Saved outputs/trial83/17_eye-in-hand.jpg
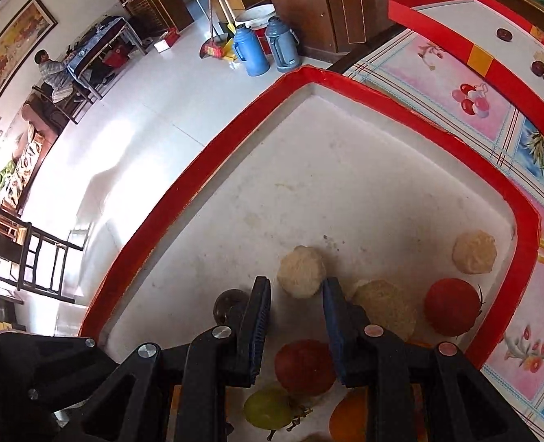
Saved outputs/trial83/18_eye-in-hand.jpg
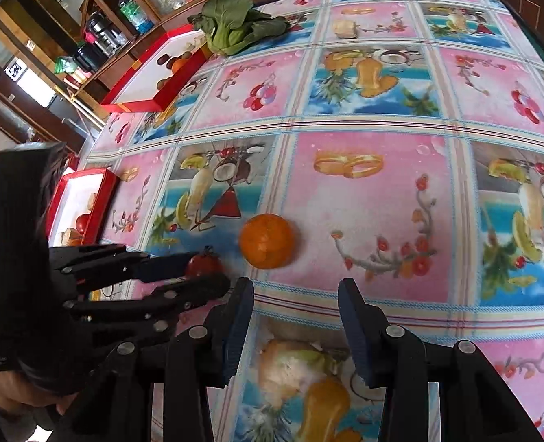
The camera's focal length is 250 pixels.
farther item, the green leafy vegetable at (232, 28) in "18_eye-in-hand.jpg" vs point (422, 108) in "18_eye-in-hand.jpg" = green leafy vegetable at (232, 28) in "18_eye-in-hand.jpg"
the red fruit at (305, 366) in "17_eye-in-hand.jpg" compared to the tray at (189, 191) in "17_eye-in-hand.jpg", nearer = red fruit
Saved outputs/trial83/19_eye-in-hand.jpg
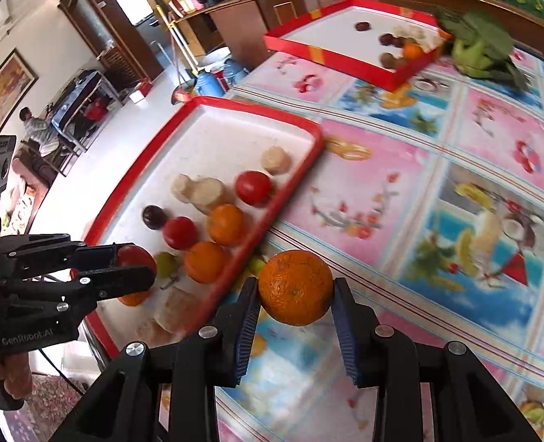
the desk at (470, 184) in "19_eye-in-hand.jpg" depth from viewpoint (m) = 0.168
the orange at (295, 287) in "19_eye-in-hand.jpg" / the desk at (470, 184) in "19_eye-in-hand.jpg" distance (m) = 0.187
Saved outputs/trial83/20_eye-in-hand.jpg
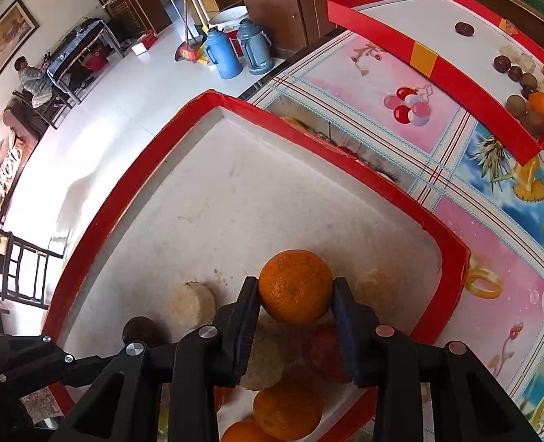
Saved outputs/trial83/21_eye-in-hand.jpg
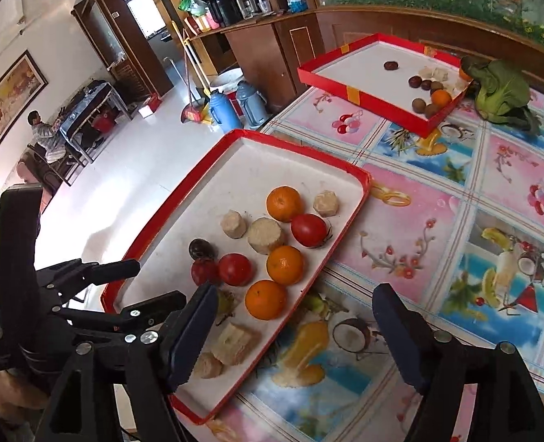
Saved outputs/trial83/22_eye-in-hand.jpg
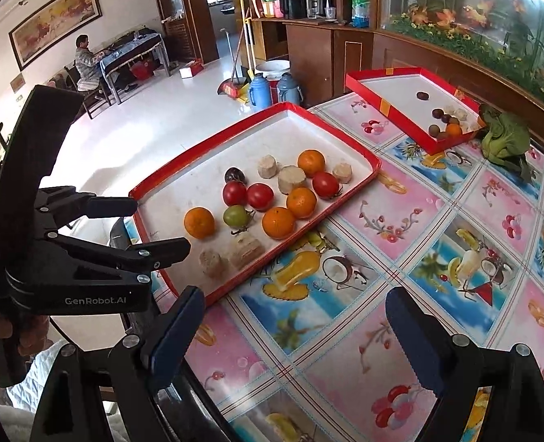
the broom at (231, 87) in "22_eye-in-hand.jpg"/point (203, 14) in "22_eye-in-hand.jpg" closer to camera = broom at (231, 87) in "22_eye-in-hand.jpg"
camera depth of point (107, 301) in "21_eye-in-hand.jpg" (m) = 0.254
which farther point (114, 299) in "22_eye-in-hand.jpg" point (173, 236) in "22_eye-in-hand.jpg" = point (173, 236) in "22_eye-in-hand.jpg"
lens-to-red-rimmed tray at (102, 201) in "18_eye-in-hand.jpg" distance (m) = 0.283
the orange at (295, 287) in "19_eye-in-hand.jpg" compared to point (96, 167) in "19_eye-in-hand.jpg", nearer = orange at (295, 287) in "19_eye-in-hand.jpg"
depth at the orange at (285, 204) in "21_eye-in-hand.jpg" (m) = 0.244
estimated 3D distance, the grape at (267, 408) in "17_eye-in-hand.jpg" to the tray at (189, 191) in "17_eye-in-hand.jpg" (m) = 0.140
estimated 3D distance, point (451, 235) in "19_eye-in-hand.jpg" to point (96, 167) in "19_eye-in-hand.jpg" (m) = 2.941
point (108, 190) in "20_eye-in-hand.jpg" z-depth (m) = 1.365
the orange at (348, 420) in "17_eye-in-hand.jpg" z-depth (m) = 0.088
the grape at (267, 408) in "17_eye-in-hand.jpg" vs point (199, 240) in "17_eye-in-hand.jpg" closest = grape at (267, 408) in "17_eye-in-hand.jpg"
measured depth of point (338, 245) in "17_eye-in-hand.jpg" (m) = 0.141
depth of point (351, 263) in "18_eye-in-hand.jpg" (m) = 0.154
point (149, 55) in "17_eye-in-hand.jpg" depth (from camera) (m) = 2.386
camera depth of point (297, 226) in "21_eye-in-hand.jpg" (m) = 0.231
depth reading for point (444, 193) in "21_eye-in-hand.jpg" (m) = 0.224
